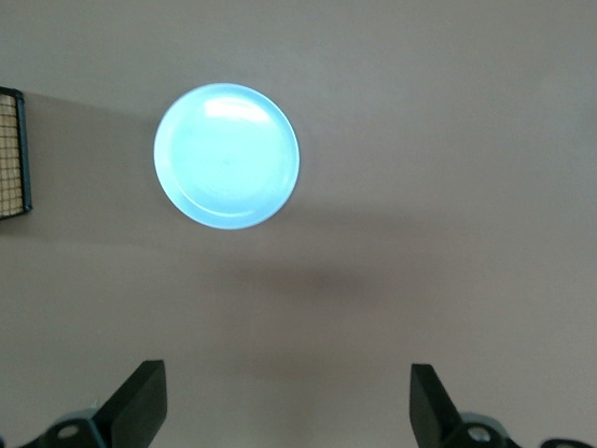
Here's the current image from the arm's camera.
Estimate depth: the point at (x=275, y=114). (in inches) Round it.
21 inches

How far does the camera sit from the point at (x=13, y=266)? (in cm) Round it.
59 centimeters

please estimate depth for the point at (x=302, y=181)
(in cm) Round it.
57 centimeters

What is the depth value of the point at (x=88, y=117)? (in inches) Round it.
22 inches

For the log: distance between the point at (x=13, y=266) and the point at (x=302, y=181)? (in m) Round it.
0.41 meters

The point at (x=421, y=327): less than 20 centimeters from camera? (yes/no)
no

